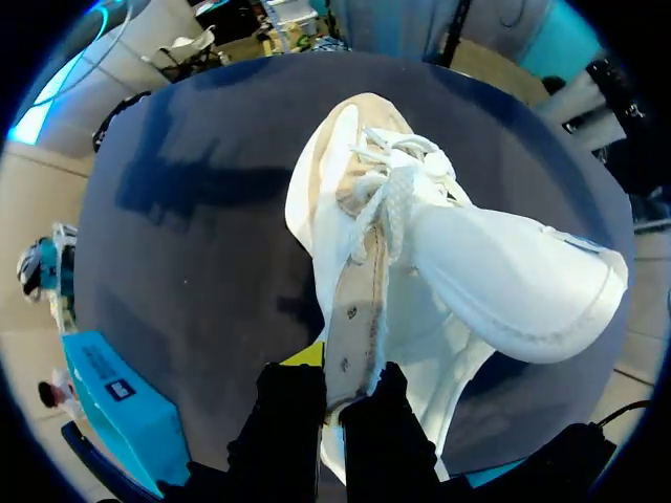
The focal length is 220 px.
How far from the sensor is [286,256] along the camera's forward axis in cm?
23.5

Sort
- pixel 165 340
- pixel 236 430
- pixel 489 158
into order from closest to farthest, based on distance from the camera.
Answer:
pixel 489 158, pixel 236 430, pixel 165 340

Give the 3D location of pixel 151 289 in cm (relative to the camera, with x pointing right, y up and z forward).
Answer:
(-29.4, -5.3, 26.6)

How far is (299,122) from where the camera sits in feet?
0.790

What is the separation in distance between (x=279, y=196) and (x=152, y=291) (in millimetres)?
263

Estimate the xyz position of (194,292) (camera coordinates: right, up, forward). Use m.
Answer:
(-0.185, -0.048, 0.251)

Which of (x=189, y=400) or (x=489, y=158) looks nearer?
(x=489, y=158)

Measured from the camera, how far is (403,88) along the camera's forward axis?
225 mm

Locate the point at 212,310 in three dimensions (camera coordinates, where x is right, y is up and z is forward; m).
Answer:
(-0.154, -0.068, 0.246)

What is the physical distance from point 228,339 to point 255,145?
0.817 ft

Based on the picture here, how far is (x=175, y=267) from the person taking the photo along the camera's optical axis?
25.9 centimetres

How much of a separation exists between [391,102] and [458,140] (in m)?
0.098

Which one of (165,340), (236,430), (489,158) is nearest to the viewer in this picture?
(489,158)

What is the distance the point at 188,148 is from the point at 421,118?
0.345 metres

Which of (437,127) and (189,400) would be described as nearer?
(437,127)

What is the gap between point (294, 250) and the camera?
0.234 metres

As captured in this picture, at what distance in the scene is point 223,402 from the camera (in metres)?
0.240

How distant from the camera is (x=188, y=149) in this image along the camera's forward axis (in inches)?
10.53

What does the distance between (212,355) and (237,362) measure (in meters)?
0.042

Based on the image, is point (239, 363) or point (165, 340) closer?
point (239, 363)

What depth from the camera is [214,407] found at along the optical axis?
243 millimetres

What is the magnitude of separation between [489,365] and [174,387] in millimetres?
471

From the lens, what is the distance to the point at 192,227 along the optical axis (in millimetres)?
256
